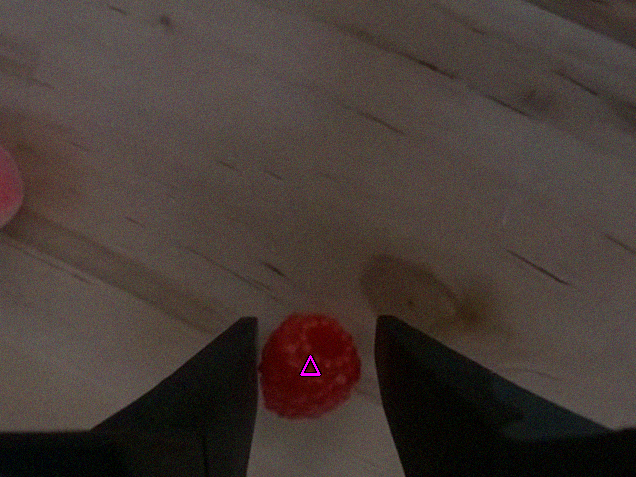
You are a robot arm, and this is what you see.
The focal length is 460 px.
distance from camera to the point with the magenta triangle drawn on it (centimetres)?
10.3cm

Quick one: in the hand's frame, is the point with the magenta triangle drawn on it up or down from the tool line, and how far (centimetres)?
down by 0.3cm

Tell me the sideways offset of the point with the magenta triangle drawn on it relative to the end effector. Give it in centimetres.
left by 0.4cm

